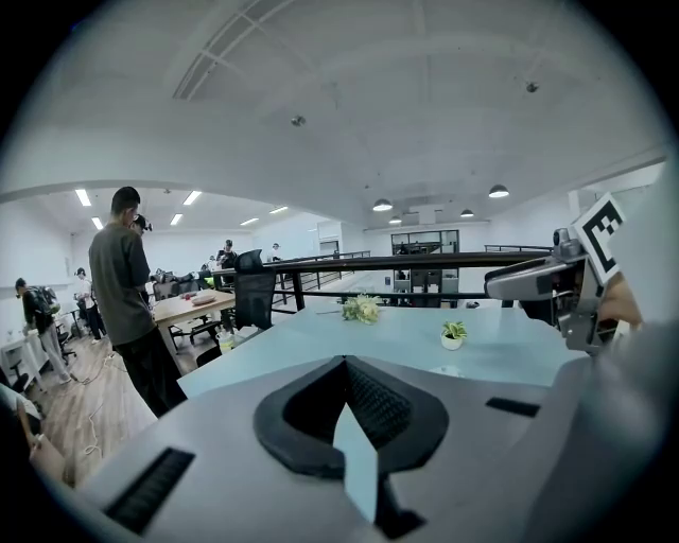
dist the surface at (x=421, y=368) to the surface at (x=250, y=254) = 126 cm
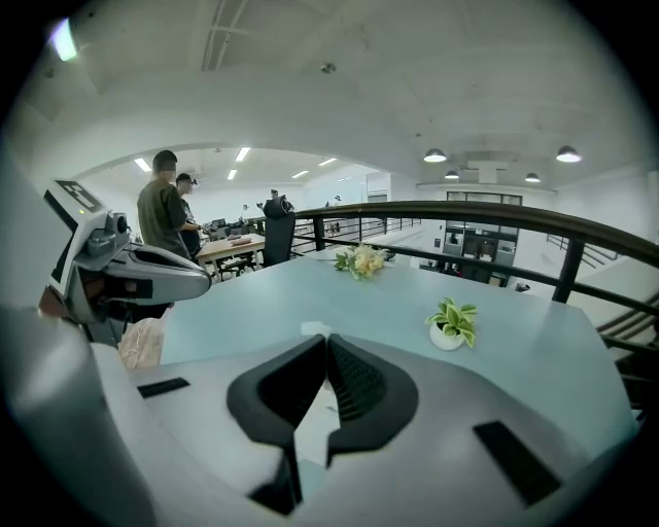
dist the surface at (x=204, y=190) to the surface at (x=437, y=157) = 679 cm
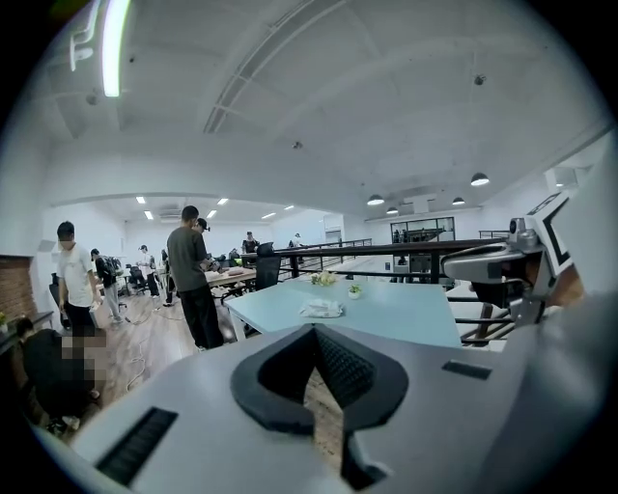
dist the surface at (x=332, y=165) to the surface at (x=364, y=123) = 174 cm
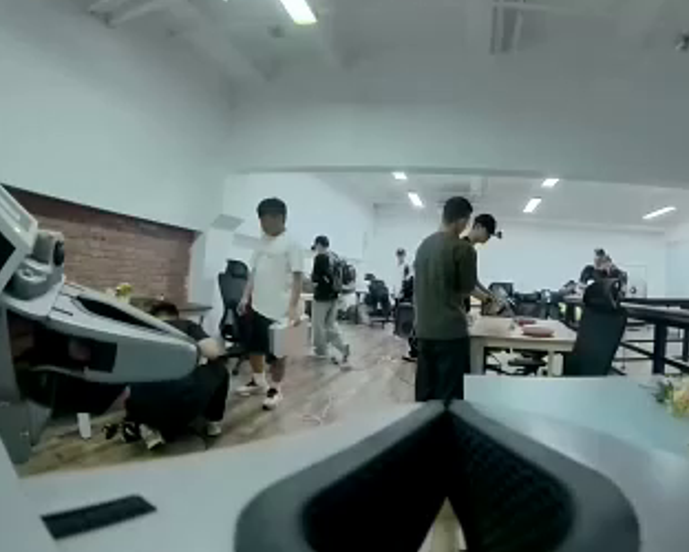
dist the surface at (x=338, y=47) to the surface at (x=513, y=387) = 349 cm
